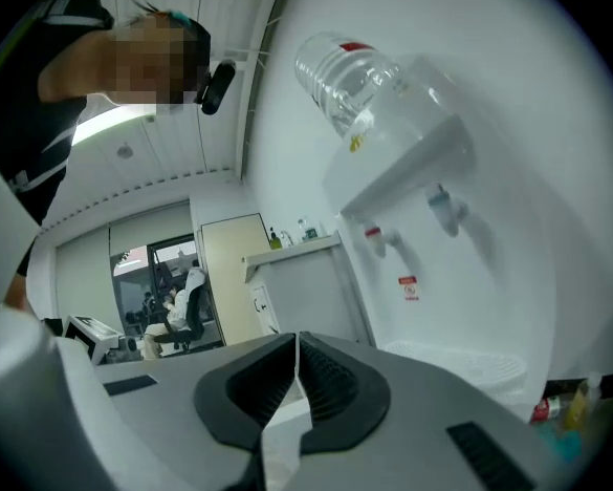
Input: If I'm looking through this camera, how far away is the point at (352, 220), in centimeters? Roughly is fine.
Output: Its depth is about 32 cm.
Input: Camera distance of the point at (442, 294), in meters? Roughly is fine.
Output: About 0.19 m from the camera.
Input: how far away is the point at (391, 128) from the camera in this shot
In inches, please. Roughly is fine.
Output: That's 7 in.
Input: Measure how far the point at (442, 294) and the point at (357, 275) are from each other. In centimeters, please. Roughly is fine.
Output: That's roughly 16 cm.
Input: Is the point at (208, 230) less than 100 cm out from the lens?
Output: no
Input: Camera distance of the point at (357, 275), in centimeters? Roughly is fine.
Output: It's about 31 cm away.
